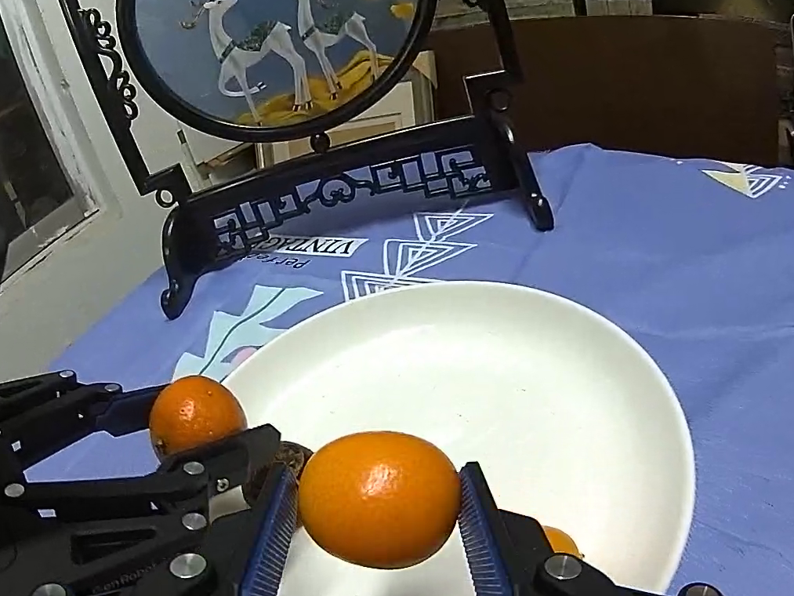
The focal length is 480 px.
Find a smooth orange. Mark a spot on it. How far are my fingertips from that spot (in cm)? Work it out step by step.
Where the fingertips would meet: at (381, 486), depth ≈ 12.9 cm
Smooth orange: at (378, 497), depth ≈ 10.6 cm
Ahead = object depth - fingertip depth = 10.6 - 12.9 = -2.3 cm
Right of the fingertips ≈ -0.1 cm
Down from the fingertips ≈ -0.4 cm
Distance = sqrt(ahead^2 + right^2 + down^2) = sqrt((-2.3)^2 + (-0.1)^2 + (-0.4)^2) = 2.3 cm
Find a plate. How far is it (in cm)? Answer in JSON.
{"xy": [531, 368], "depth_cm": 25.9}
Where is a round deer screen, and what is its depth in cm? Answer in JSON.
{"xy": [280, 0], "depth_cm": 34.2}
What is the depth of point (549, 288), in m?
0.328
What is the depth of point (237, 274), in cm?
48.6
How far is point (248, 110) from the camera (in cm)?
41.0
